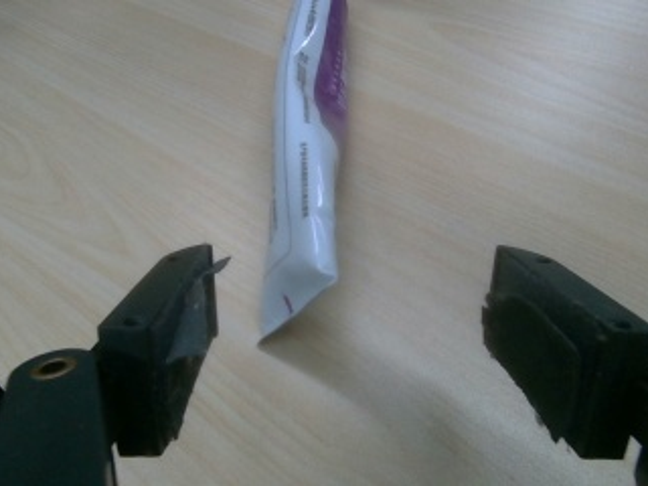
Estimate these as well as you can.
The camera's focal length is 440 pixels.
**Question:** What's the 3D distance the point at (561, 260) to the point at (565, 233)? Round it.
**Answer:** 1 centimetre

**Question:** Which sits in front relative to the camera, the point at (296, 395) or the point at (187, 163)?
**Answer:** The point at (296, 395)

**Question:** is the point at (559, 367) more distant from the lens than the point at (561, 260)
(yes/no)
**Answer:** No

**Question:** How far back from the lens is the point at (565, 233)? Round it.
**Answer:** 17 centimetres

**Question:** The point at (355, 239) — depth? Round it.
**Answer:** 17 centimetres

